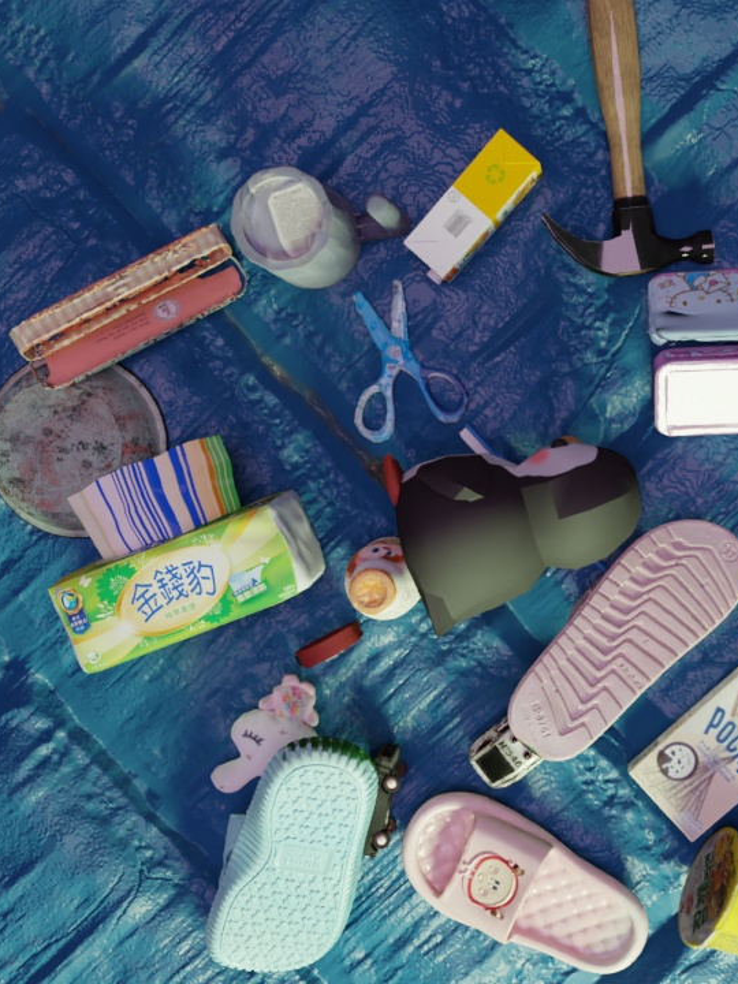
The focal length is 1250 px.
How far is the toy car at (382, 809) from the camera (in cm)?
104.8
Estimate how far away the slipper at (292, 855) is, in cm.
102.8
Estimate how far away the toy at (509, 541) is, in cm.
96.0
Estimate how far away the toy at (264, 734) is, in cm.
105.0
